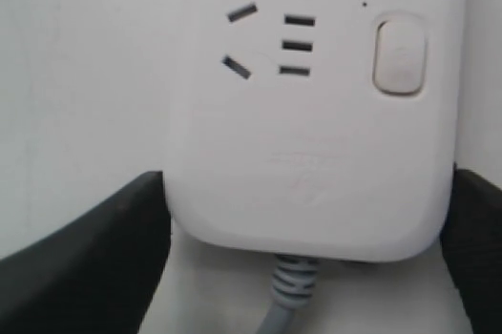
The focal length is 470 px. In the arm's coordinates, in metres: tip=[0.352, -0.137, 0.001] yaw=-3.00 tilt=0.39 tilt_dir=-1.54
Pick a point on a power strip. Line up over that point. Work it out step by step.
Power strip: at (316, 129)
Spot straight below the gripper: (310, 223)
Offset right in the image ≈ 0.000 m
Offset up in the image ≈ 0.024 m
Image right, in the arm's axes = (cos(yaw), sin(yaw)) = (cos(-3.00), sin(-3.00)) = (-0.990, -0.141)
Image up, in the arm's axes = (-sin(yaw), cos(yaw)) = (0.141, -0.990)
Move = offset right × image right + offset up × image up = 0.000 × (-0.990, -0.141) + 0.024 × (0.141, -0.990) = (0.003, -0.024) m
Goal = tip + move = (0.352, -0.137) + (0.003, -0.024) = (0.355, -0.161) m
Distance to move = √(0.003² + (-0.024)²) = 0.024 m
Already lined up (within 0.02 m)? 0.024 ≥ 0.02, so no
